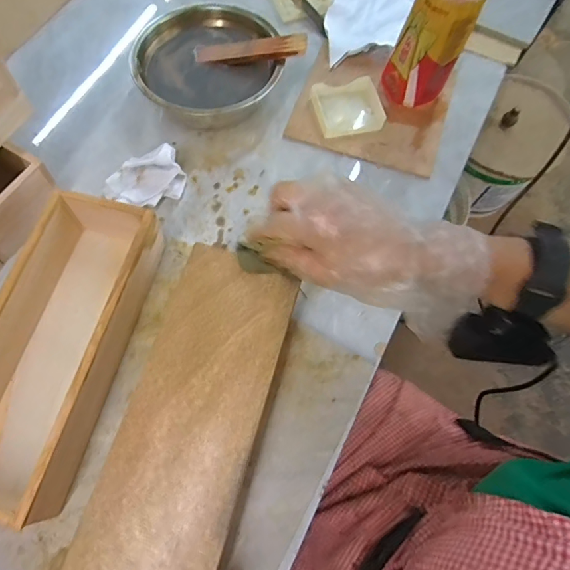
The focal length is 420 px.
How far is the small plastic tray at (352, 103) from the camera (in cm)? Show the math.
Edges: (314, 113), (380, 101)
True size ≈ 8.2 cm
Size in the image = √((380 - 314)² + (113 - 101)²) = 67 px
Distance = focal length · true size / size in the image = 420 · 8.2 / 67 = 51.4 cm
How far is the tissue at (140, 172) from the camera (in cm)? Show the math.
Edges: (107, 198), (179, 165)
True size ≈ 8.7 cm
Size in the image = √((179 - 107)² + (198 - 165)²) = 79 px
Distance = focal length · true size / size in the image = 420 · 8.7 / 79 = 46.3 cm
